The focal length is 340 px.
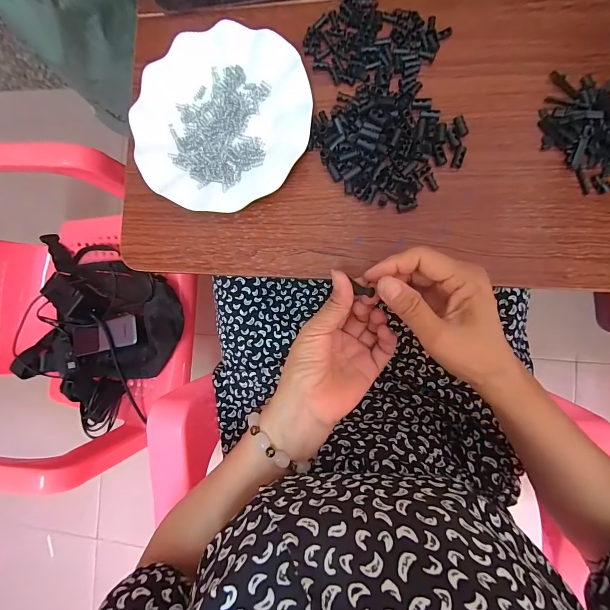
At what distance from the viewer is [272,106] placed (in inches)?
13.66

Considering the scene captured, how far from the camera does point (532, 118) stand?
313 mm

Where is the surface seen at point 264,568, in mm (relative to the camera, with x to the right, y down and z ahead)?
(-23, 148, 189)

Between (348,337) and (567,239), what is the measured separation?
0.220m

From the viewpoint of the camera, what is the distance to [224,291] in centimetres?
47.6

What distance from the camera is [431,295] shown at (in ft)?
0.949

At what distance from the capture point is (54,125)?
43.29 inches

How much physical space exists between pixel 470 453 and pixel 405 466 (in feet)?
0.300

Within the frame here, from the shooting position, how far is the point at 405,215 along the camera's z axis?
332 mm

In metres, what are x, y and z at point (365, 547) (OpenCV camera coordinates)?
(0.035, 0.138, 0.191)

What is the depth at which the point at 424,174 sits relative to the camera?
12.81 inches

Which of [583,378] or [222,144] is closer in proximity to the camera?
[222,144]

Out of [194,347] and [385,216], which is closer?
[385,216]

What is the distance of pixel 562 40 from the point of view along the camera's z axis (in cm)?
30.9

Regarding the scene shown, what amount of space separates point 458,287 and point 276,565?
21.0 centimetres

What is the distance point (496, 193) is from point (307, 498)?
0.311 m

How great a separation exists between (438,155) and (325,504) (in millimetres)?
313

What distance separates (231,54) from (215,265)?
217 millimetres

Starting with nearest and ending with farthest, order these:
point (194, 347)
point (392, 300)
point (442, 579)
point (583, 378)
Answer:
point (442, 579) → point (392, 300) → point (194, 347) → point (583, 378)

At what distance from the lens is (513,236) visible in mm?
317

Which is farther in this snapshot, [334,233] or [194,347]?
[194,347]

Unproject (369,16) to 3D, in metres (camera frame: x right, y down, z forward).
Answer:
(0.065, -0.288, 0.336)

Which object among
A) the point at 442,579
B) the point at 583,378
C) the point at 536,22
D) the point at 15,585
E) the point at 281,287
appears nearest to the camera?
the point at 442,579
